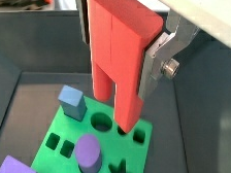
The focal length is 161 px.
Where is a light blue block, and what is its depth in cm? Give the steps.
Pixel: (71, 101)
Edges: (59, 96), (86, 109)
Span in the image = sqrt((86 - 59)^2 + (109 - 96)^2) = 30 px
Physical span ≈ 6.8 cm
Depth = focal length * physical span / span in the image = 161 * 6.8 / 30 = 36.5 cm
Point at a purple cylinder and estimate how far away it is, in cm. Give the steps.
Pixel: (89, 153)
Edges: (74, 155), (101, 155)
Span in the image = 101 - 74 = 27 px
Physical span ≈ 5.1 cm
Depth = focal length * physical span / span in the image = 161 * 5.1 / 27 = 30.4 cm
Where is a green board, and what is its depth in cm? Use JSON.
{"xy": [137, 157], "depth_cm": 34.8}
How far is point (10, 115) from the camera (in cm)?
46.3
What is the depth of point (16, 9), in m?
0.470
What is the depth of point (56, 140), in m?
0.400
